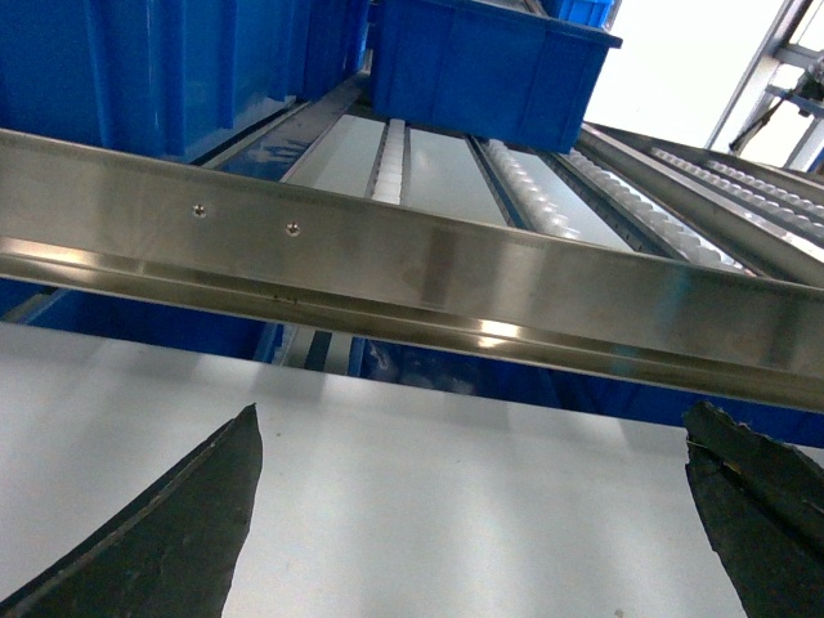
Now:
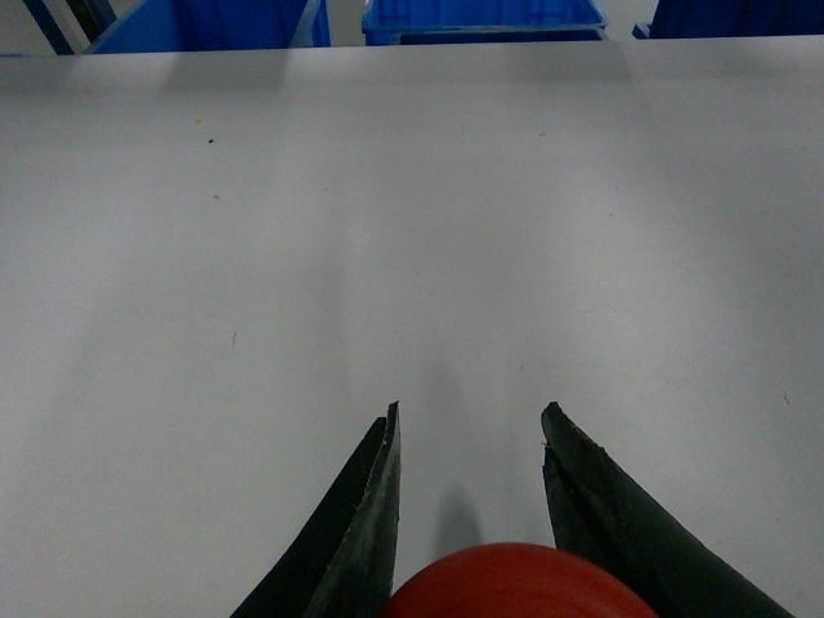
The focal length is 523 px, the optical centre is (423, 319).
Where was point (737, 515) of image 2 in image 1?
out of view
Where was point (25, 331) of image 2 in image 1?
hidden
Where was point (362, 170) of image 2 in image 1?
[365, 474]
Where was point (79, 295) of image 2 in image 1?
hidden
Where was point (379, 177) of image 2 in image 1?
[374, 480]
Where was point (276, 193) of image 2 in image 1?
[318, 483]
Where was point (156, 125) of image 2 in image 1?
hidden
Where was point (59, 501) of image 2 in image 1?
out of view
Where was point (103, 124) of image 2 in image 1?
[218, 413]
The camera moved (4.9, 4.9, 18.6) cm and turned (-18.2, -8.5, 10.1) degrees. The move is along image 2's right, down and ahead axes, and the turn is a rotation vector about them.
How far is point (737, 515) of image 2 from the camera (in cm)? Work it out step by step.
In image 1: out of view, so can't triangulate
Depth ≈ 12.7 cm
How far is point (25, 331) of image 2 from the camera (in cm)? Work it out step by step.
In image 1: hidden, so can't triangulate
Depth ≈ 16.4 cm
